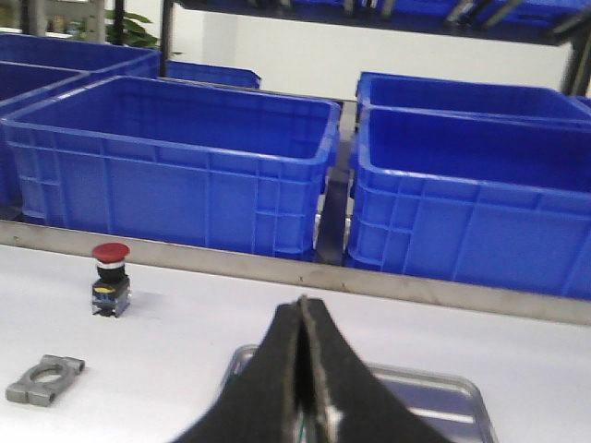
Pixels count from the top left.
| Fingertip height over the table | 22.9 cm |
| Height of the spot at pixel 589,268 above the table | 7.8 cm |
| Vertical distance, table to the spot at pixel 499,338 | 0.0 cm |
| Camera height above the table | 29.8 cm |
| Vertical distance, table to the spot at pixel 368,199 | 13.1 cm |
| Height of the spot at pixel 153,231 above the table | 4.3 cm |
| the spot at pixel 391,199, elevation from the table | 13.7 cm |
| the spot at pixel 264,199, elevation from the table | 11.4 cm |
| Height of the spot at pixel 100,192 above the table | 9.3 cm |
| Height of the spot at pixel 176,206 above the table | 8.7 cm |
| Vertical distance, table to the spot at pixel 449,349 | 0.0 cm |
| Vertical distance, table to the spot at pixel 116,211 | 6.8 cm |
